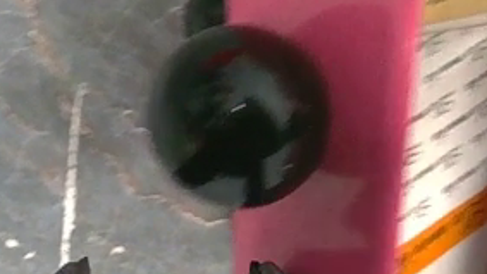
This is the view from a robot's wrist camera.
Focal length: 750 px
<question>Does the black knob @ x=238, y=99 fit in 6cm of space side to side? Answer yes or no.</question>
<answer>Yes</answer>
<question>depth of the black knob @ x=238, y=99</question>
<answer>The depth is 11.0cm.</answer>
